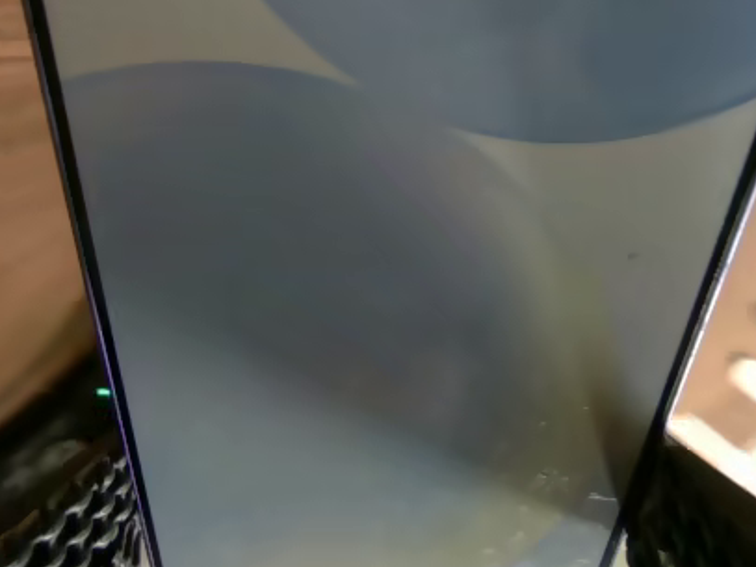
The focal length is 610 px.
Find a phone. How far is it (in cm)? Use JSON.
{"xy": [417, 119], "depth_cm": 6.4}
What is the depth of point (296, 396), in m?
0.079
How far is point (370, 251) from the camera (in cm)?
7.0
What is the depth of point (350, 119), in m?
0.064
